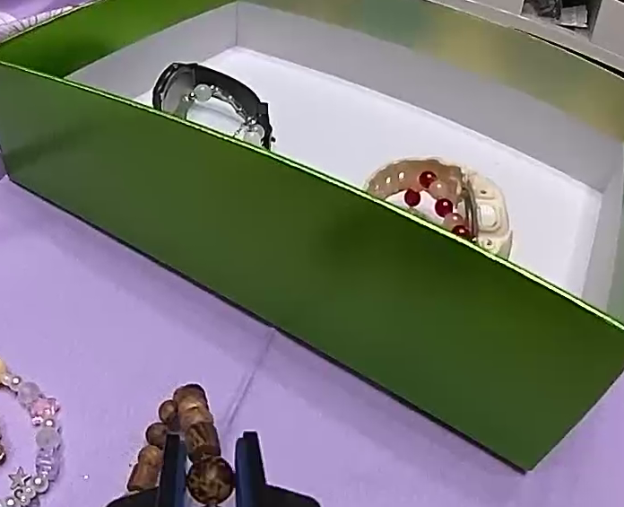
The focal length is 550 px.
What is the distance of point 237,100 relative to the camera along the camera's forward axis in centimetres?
28.9

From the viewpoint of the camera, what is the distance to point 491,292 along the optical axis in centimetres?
13.8

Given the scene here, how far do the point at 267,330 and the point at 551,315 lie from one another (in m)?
0.11

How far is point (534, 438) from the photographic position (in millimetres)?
158

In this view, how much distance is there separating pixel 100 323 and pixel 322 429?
0.09m

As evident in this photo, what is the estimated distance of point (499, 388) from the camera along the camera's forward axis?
0.15 m

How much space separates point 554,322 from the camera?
132mm

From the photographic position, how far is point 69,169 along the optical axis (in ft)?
0.69

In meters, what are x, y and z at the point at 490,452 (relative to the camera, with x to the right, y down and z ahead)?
(0.064, 0.066, 0.176)

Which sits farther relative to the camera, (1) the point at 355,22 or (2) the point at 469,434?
(1) the point at 355,22

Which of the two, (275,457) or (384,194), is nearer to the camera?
(275,457)

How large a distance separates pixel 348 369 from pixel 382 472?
0.133 feet

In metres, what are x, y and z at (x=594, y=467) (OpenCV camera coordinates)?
(0.109, 0.074, 0.175)

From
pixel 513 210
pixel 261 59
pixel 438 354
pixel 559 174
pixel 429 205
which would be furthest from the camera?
pixel 261 59

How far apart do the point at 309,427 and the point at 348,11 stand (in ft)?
0.83

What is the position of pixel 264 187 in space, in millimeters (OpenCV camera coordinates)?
(-13, -19, 161)

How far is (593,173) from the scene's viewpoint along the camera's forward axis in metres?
0.30

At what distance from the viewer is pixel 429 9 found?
0.966 feet

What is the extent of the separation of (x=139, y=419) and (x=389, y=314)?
87mm

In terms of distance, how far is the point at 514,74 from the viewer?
290 mm

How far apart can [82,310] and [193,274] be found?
4.5cm

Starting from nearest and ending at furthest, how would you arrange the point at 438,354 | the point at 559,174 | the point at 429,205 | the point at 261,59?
1. the point at 438,354
2. the point at 429,205
3. the point at 559,174
4. the point at 261,59

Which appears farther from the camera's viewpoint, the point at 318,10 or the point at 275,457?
the point at 318,10
